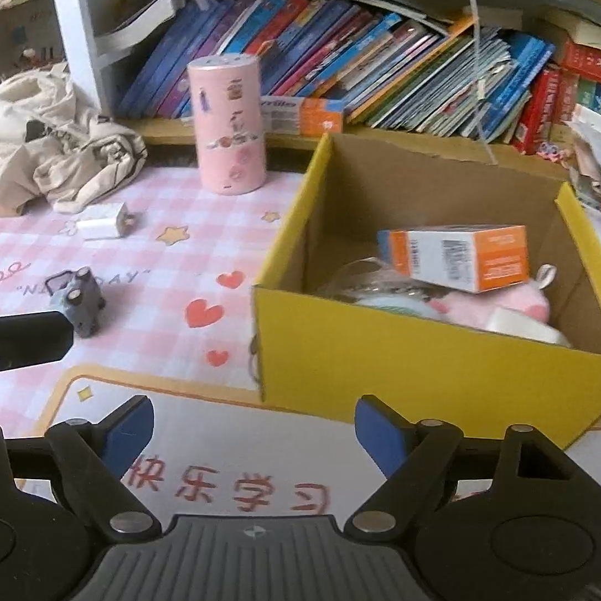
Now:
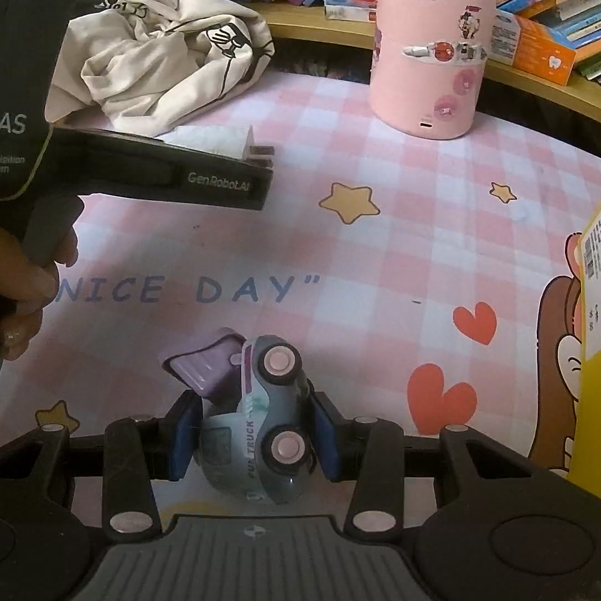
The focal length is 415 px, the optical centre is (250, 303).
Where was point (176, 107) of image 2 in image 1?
[87, 195]
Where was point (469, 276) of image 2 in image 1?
[232, 260]
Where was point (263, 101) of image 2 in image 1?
[140, 186]
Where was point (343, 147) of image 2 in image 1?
[178, 208]
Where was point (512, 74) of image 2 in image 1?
[293, 141]
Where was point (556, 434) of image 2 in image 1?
hidden
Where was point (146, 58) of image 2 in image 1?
[70, 166]
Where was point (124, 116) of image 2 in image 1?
[59, 202]
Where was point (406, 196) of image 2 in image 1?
[206, 228]
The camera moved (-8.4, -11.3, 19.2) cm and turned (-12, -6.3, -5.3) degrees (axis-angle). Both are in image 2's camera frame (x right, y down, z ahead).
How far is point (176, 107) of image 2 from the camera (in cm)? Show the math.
Match in image 1: (87, 195)
Lens distortion: too large to triangulate
Estimated depth: about 29.0 cm
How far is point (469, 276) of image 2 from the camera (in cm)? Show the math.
Match in image 1: (232, 260)
Lens distortion: too large to triangulate
Estimated depth: about 20.1 cm
